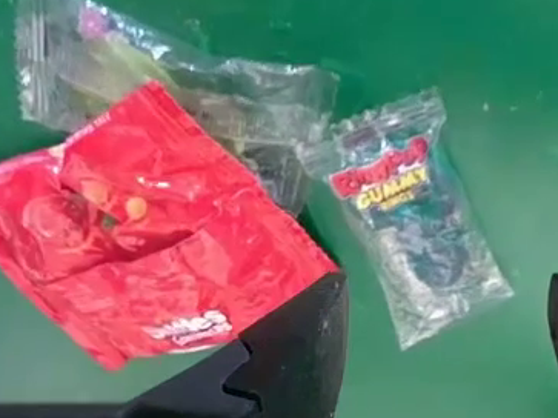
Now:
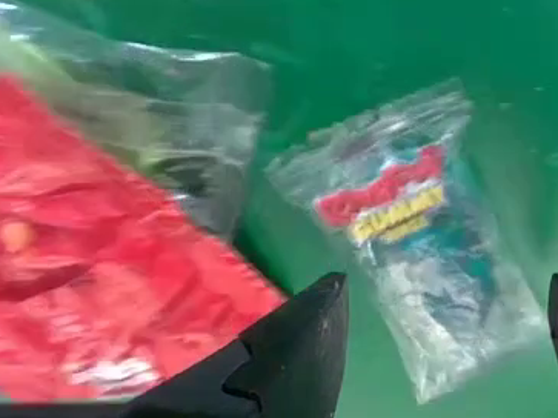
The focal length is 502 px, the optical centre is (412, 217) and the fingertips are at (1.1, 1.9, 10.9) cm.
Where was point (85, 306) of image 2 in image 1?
[178, 267]
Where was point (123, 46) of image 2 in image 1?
[226, 62]
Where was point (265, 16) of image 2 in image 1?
[335, 38]
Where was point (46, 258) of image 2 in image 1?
[158, 226]
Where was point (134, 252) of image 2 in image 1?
[223, 222]
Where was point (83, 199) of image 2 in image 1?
[191, 178]
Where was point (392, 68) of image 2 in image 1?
[429, 78]
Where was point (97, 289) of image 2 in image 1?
[191, 253]
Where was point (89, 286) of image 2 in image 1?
[185, 250]
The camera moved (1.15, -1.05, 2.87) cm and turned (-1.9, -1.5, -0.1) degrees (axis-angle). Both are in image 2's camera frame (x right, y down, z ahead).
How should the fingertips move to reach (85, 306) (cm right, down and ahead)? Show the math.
In image 1: (178, 267)
Lens distortion: small
Corrected for the turn = (178, 267) rotated by (1.9, 1.5, 0.1) degrees = (194, 249)
Shift in x = 194 - 85 = 109 px
Pixels from centre = 194 - 412 = -218 px
Depth = (focal length * move right - pixels from centre * move ahead) / shift = (502 * 1.15 - (-218) * 2.87) / 109 = (577.3 - (-625.66)) / 109 = 1202.96 / 109 = 11.0 cm
Right of the camera = (x - centre x) * depth / focal length = (85 - 412) * 11.0 / 502 = -7.2 cm
Down from the camera = (y - centre y) * depth / focal length = (306 - 217) * 11.0 / 502 = 2.0 cm
Offset = (right, down, depth) - fingertips = (-7.2, 2.0, 11.0) - (1.1, 1.9, 10.9) = (-8.3, 0.1, 0.1) cm
Between the fingers? no
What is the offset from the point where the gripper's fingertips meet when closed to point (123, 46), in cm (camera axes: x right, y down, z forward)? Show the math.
In image 1: (226, 62)
Lens distortion: small
Corrected for the turn = (226, 62) rotated by (1.9, 1.5, 0.1) degrees = (239, 45)
Shift in x = 239 - 123 = 116 px
Pixels from centre = 239 - 412 = -173 px
Depth = (focal length * move right - pixels from centre * move ahead) / shift = (502 * 1.15 - (-173) * 2.87) / 116 = (577.3 - (-496.51)) / 116 = 1073.81 / 116 = 9.3 cm
Right of the camera = (x - centre x) * depth / focal length = (123 - 412) * 9.3 / 502 = -5.4 cm
Down from the camera = (y - centre y) * depth / focal length = (46 - 217) * 9.3 / 502 = -3.2 cm
Offset = (right, down, depth) - fingertips = (-5.4, -3.2, 9.3) - (1.1, 1.9, 10.9) = (-6.5, -5.1, -1.6) cm
Between the fingers? no
